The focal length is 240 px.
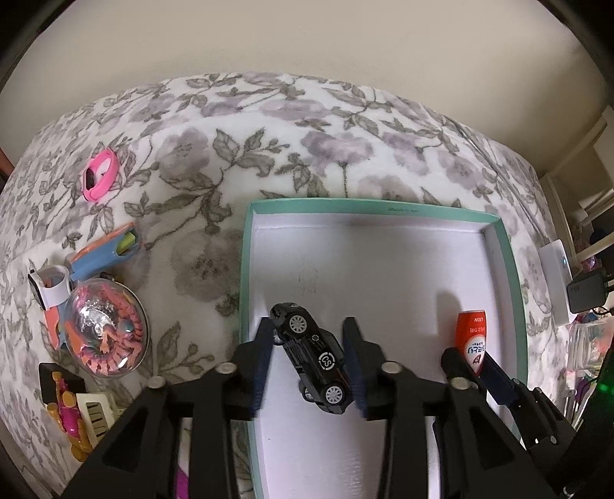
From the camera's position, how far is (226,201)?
18.2cm

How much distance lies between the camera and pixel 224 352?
146 mm

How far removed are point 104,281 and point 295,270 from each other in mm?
138

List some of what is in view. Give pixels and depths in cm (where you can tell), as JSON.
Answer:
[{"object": "teal-rimmed box", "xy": [368, 205], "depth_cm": 16.0}, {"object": "black toy car", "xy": [313, 357], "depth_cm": 11.8}, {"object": "pink ring", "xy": [100, 175]}]

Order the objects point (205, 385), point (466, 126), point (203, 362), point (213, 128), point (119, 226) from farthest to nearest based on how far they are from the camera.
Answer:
1. point (466, 126)
2. point (213, 128)
3. point (119, 226)
4. point (203, 362)
5. point (205, 385)

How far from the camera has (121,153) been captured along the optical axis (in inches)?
7.69

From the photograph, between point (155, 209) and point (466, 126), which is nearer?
point (155, 209)

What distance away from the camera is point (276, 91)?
0.24m

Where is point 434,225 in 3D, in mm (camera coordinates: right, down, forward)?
(114, -33, 185)

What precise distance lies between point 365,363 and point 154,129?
31.8 centimetres

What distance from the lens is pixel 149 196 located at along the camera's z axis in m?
0.18

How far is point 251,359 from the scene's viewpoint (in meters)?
0.09

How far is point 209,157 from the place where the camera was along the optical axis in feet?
0.64

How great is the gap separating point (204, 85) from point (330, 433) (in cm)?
42.0

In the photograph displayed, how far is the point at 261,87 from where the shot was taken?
0.24 m

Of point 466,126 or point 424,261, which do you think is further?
point 466,126

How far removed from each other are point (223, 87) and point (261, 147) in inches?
5.97

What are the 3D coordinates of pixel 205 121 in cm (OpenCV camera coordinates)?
(-10.9, -15.5, 20.7)
